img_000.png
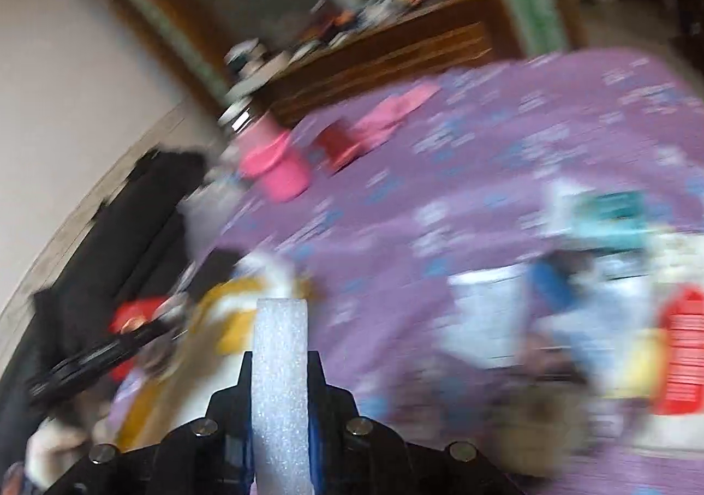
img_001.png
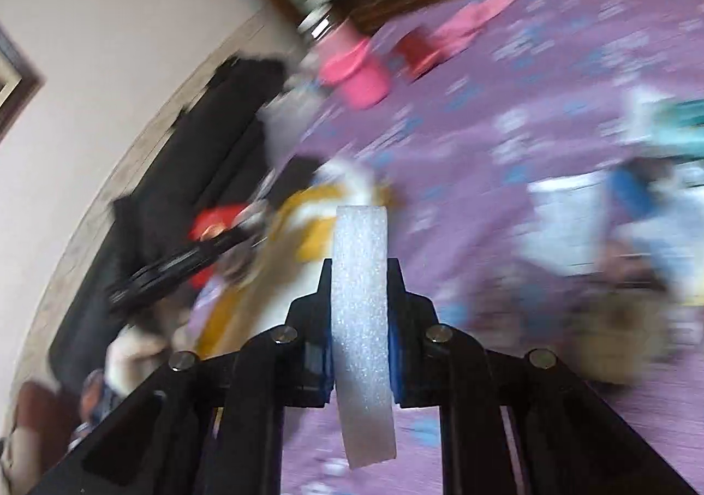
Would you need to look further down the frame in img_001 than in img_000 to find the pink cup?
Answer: no
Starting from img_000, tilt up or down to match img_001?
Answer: down
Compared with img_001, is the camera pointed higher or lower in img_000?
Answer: higher
